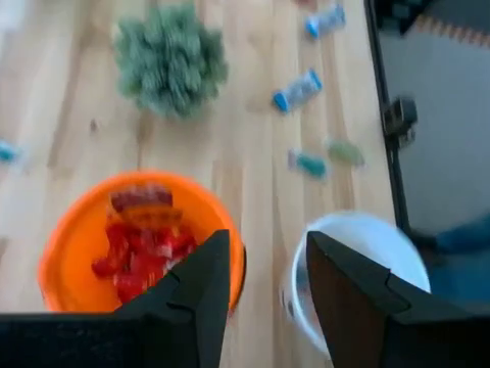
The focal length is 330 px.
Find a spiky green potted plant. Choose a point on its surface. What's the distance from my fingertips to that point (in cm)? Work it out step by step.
Where the fingertips would meet: at (270, 245), depth ≈ 11.0 cm
Spiky green potted plant: at (169, 50), depth ≈ 37.6 cm
Ahead = object depth - fingertip depth = 37.6 - 11.0 = 26.6 cm
Right of the fingertips ≈ -9.0 cm
Down from the fingertips ≈ -17.5 cm
Total distance = √(ahead² + right² + down²) = √(26.6² + (-9.0)² + (-17.5)²) = 33.1 cm
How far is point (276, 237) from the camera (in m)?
0.45
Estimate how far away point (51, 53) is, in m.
0.49
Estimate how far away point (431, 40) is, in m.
1.84
